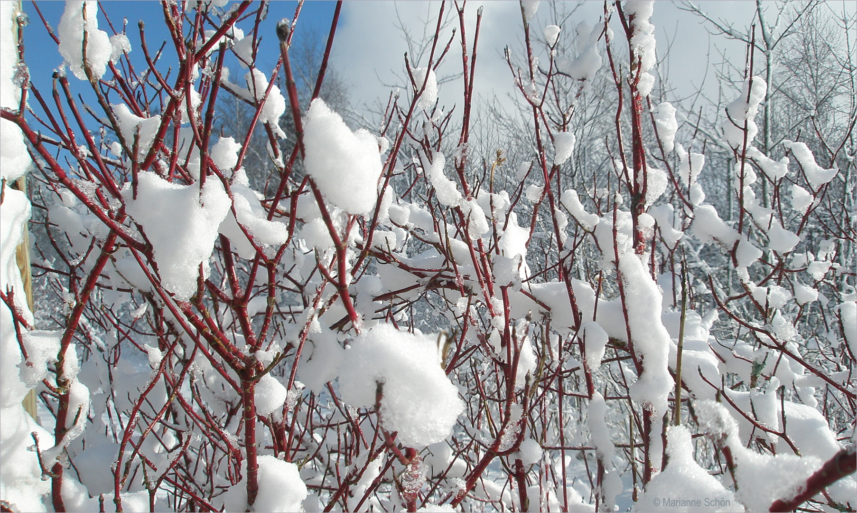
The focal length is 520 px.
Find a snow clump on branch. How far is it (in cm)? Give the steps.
Location: (401, 384)
Edges: (355, 339), (451, 433)
Size in pixels = sqrt((451 - 355)^2 + (433 - 339)^2) = 134 px
Real size ≈ 12.0 cm
Distance from the camera = focal length * real size / size in pixels = 520 * 12.0 / 134 = 46.6 cm
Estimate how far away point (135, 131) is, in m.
0.596
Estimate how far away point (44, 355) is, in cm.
59.0
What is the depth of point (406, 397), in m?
0.457
